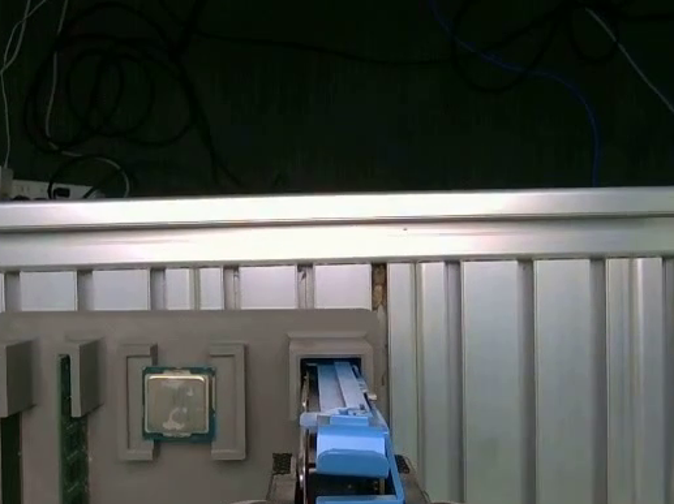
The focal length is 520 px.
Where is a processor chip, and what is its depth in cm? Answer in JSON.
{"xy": [176, 393], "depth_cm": 25.9}
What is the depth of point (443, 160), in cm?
110.4
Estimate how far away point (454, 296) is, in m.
0.282
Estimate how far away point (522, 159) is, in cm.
110.7
